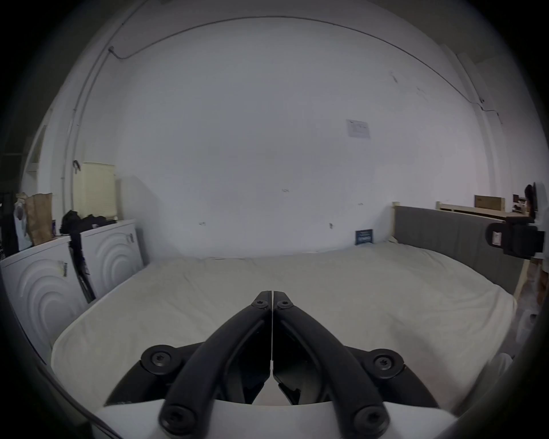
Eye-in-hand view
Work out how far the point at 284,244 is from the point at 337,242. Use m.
Around 0.43 m
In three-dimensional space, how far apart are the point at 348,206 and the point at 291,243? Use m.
Around 0.53 m
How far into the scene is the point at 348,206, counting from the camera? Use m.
Around 1.20 m
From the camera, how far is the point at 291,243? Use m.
Around 1.21 m
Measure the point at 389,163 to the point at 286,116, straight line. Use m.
Around 0.99 m
